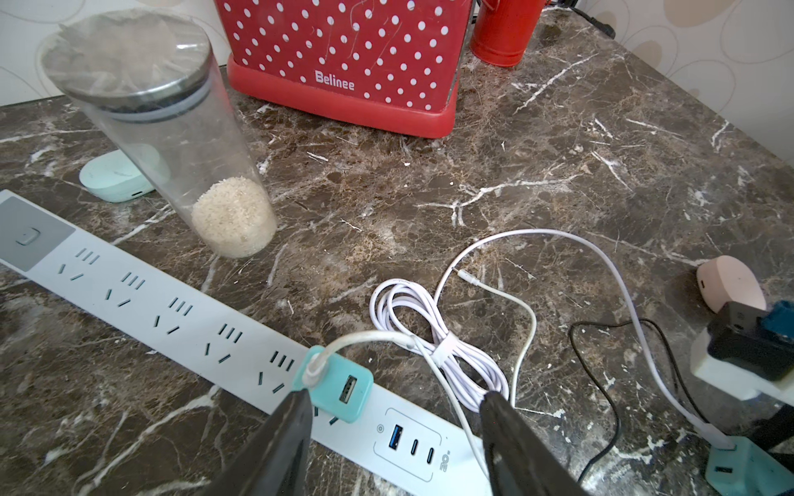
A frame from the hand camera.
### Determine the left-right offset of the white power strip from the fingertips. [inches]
6.9 inches left.

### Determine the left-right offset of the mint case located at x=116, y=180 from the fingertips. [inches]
9.8 inches left.

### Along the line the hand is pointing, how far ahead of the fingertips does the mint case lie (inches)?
7.3 inches more.

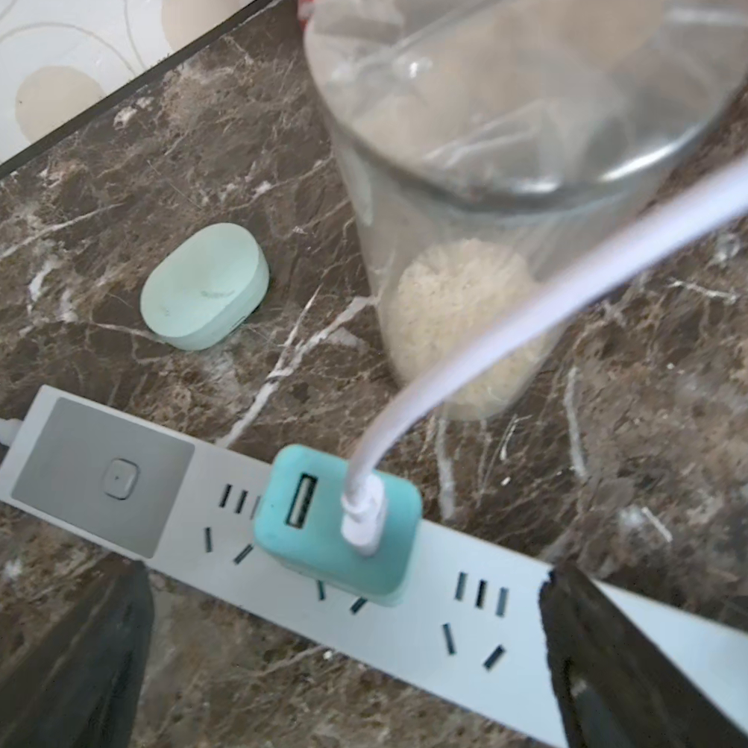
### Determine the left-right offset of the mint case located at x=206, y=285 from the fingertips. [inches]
2.4 inches left.

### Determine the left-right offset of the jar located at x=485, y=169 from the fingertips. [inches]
0.8 inches right.

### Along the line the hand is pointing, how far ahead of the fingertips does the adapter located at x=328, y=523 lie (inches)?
1.0 inches more.

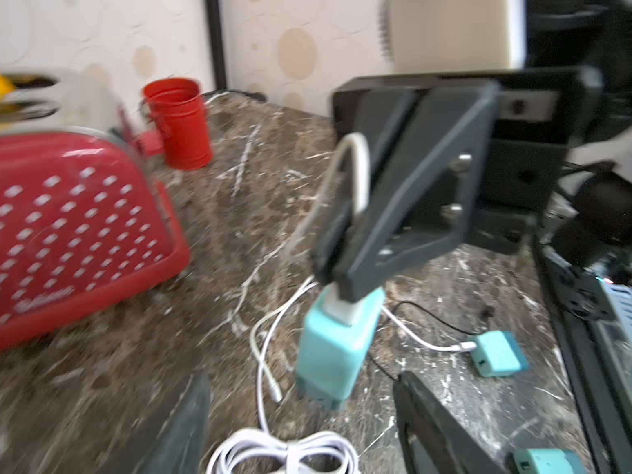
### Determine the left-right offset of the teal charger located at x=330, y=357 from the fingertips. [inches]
0.5 inches right.

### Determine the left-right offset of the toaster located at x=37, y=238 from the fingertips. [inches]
8.8 inches left.

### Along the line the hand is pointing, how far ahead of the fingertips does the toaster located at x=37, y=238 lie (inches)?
5.6 inches more.

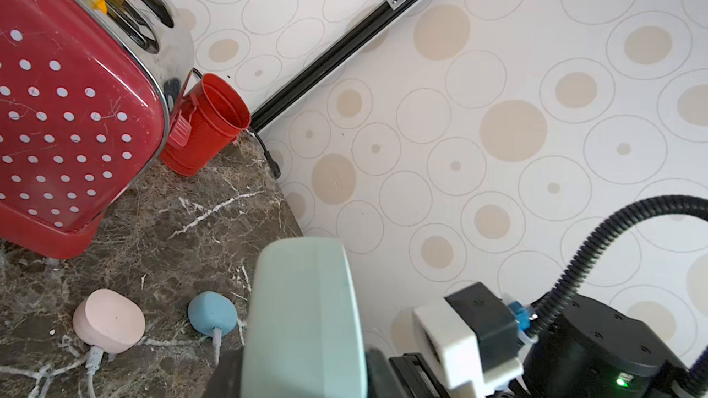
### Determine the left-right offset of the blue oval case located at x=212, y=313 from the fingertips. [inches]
3.8 inches left.

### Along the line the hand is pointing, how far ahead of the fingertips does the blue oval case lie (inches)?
9.4 inches more.

